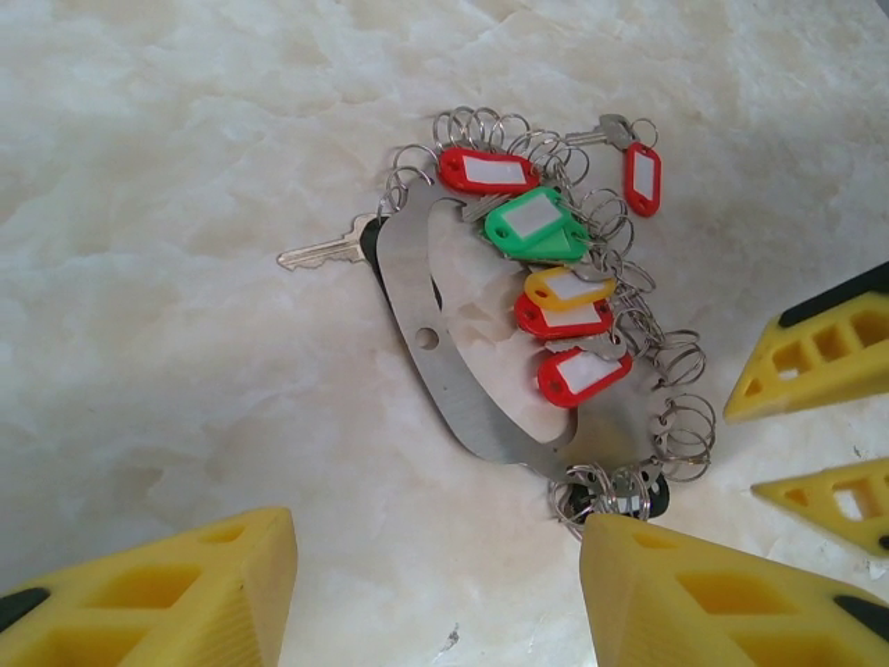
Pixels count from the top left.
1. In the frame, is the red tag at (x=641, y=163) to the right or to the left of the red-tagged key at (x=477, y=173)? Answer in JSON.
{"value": "right"}
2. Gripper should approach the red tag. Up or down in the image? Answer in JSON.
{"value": "up"}
